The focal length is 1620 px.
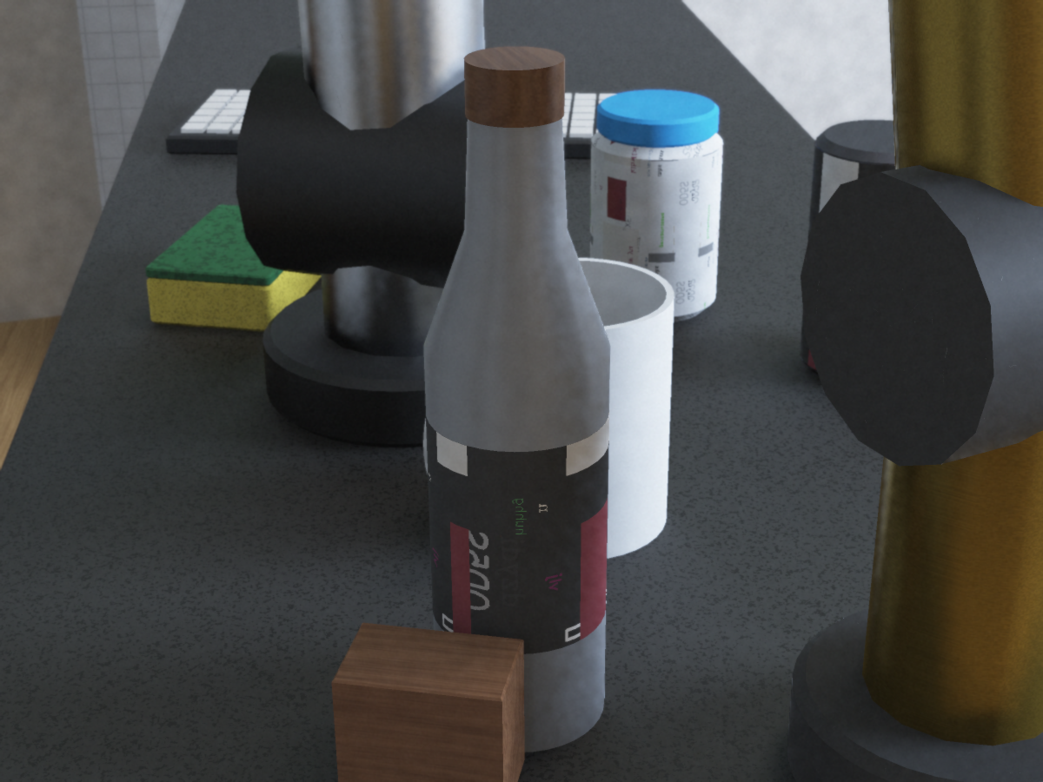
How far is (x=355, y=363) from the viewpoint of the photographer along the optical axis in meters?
0.762

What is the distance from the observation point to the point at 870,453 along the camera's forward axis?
2.465ft

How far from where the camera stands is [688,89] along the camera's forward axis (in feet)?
4.424

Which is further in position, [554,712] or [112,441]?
[112,441]

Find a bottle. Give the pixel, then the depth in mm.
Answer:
(521, 406), 497 mm

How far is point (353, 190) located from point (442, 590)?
0.245m

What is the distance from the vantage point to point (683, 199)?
33.82 inches

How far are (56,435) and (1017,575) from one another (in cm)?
47.5

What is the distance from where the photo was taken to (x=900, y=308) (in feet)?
1.462

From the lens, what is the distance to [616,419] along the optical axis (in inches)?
25.27

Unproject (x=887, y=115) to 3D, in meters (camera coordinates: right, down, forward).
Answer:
(0.802, -0.604, 3.554)

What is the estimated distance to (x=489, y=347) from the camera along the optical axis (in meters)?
0.494

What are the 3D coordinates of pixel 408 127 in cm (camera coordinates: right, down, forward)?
(-5.0, -11.6, 71.7)

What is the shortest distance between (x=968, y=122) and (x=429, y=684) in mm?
231

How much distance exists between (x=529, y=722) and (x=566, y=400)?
0.119 m

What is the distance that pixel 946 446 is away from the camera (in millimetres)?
440

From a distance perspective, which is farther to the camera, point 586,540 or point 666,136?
point 666,136

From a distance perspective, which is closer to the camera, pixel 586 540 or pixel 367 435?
pixel 586 540

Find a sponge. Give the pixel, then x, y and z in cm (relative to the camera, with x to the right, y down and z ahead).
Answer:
(219, 279), at (-16.3, -6.0, 87.6)
